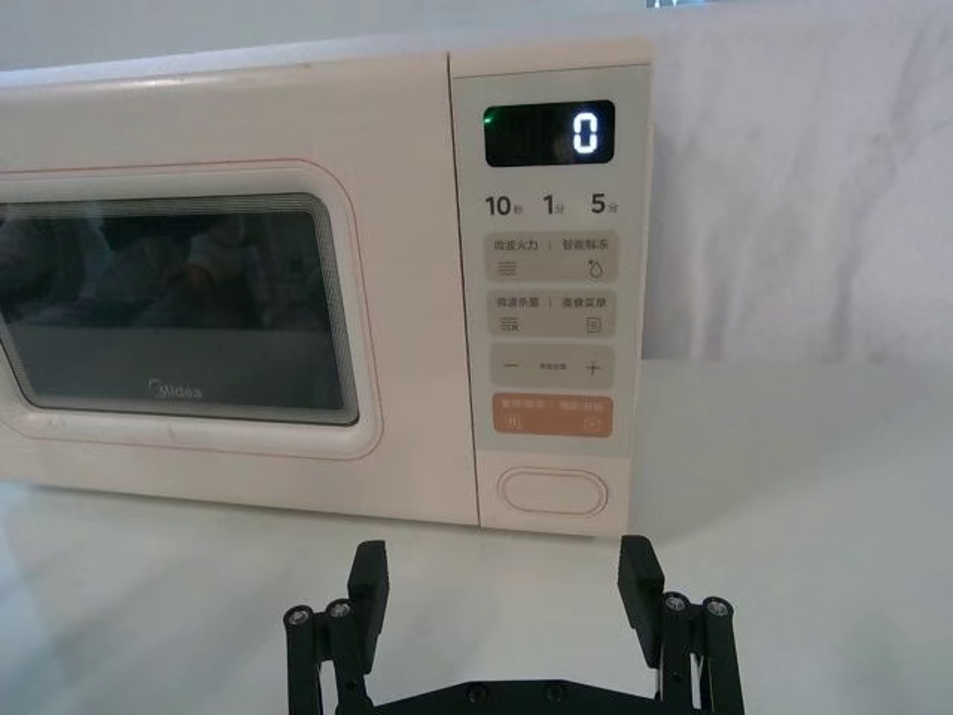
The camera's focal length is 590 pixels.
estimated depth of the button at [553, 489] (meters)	0.307
